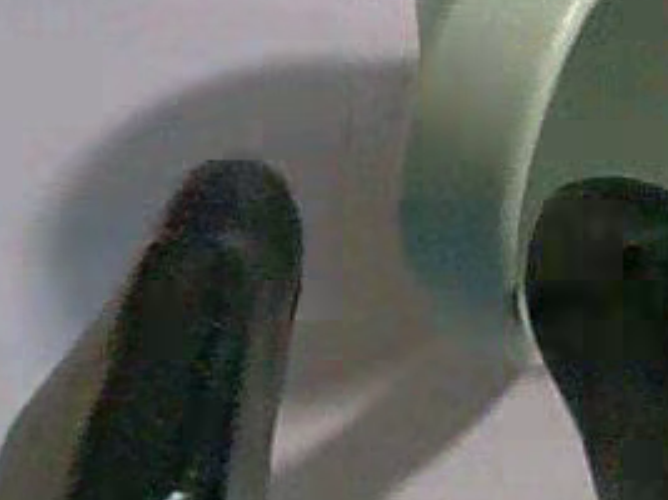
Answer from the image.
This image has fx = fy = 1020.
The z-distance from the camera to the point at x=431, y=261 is 10 cm.
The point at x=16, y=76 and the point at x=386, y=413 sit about 12 cm from each other.
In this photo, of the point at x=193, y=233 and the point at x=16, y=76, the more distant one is the point at x=16, y=76.
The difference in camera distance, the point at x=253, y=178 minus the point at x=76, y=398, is 4 cm.
